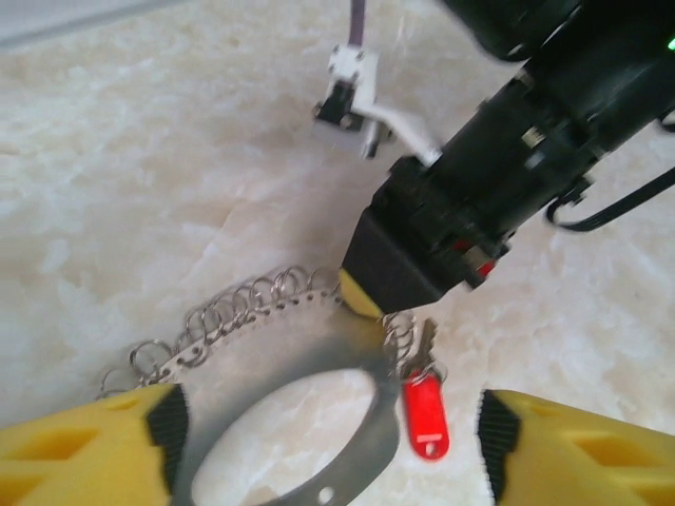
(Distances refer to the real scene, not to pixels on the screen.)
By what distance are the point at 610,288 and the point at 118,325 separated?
13.61 inches

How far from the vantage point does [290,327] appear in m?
0.26

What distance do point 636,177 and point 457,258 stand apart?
12.17 inches

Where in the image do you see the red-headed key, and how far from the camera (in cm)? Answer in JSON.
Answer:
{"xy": [425, 414], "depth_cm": 24.0}

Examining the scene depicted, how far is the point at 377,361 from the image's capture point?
0.26 metres

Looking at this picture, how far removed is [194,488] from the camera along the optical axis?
0.691ft

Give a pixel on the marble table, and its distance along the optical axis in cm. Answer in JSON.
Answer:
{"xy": [126, 189], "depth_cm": 30.0}

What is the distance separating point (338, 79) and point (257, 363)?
0.17 m

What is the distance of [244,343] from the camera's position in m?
0.25

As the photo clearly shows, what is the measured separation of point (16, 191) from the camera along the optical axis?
28.7 centimetres

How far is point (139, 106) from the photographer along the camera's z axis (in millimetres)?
344

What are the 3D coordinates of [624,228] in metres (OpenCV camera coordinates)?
(0.248, -0.024, 0.346)

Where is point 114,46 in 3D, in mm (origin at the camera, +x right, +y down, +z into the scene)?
(-199, -194, 379)

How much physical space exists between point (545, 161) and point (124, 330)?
0.24m

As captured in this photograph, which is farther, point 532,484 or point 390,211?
point 390,211

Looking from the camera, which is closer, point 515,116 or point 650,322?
point 515,116

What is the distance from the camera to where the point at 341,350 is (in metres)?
0.26

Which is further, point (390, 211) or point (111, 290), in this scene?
point (111, 290)

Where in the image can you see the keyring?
(315, 341)

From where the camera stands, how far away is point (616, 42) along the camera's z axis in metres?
0.16
